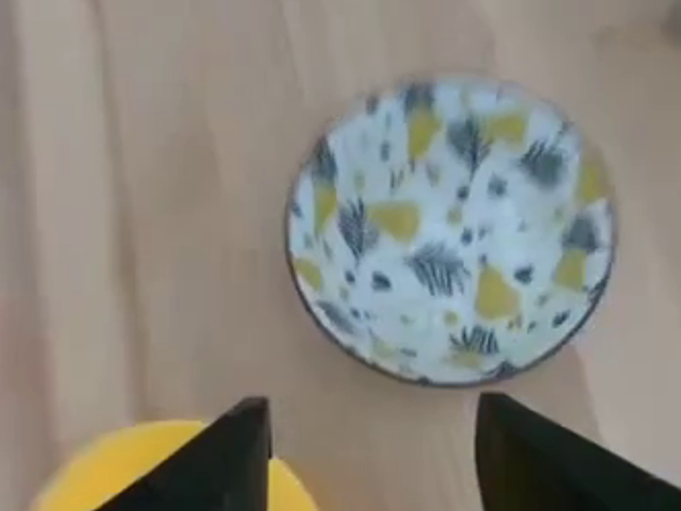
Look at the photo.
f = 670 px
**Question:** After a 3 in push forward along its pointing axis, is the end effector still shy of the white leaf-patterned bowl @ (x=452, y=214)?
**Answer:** yes

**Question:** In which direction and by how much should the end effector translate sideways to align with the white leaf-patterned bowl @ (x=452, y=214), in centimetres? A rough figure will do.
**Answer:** 5 to the right

